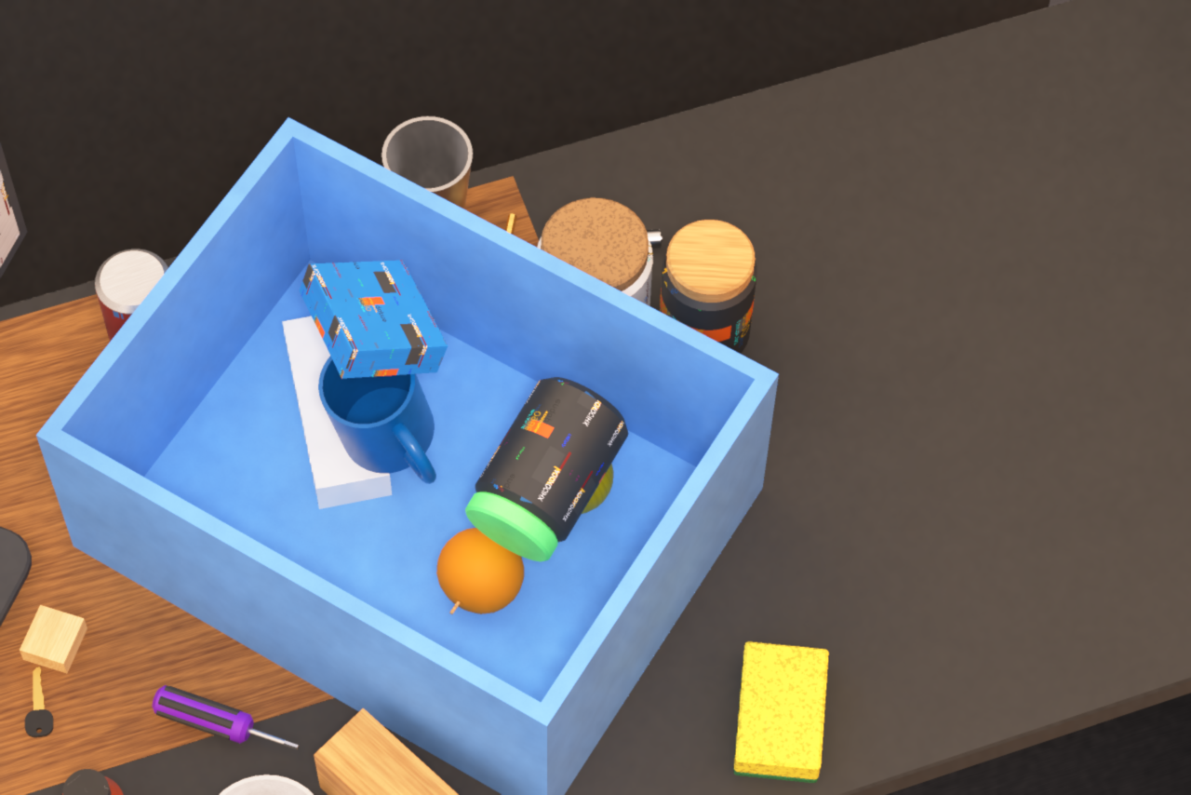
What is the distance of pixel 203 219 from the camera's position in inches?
104.85

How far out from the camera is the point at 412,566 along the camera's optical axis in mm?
2055

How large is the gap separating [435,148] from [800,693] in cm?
50.0

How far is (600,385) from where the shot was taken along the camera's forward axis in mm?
2077

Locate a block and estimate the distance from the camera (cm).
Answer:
(53,639), 200.8 cm

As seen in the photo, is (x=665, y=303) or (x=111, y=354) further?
(x=665, y=303)

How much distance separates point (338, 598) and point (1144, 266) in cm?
71.1

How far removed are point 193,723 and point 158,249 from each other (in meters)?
0.80

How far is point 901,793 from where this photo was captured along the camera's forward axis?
2.70m

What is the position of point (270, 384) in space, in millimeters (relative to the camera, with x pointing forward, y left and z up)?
(2125, 241, 9)

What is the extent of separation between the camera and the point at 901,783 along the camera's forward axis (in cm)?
199.9

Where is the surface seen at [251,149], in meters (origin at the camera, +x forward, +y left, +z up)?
(2.594, 0.311, 0.224)

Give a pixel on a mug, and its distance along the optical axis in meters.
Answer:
[380,420], 2.063 meters

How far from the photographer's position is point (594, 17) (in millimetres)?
2601

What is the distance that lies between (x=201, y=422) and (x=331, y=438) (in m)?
0.11

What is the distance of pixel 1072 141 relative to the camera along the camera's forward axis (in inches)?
88.31

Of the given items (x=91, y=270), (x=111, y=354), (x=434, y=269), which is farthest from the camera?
(x=91, y=270)

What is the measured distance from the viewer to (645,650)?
1.99 m

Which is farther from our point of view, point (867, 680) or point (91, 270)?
point (91, 270)
